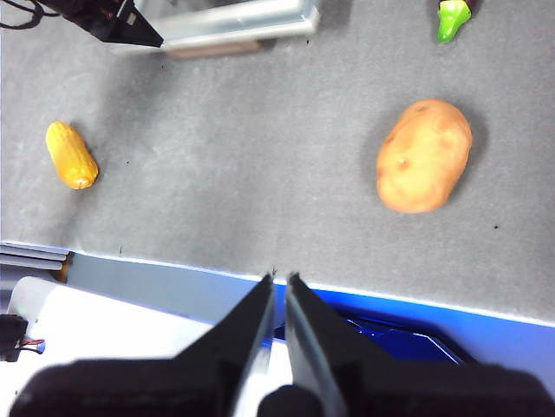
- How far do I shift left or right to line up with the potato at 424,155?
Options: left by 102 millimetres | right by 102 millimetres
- right by 102 millimetres
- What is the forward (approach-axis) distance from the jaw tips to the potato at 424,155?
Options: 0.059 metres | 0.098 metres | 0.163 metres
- 0.163 metres
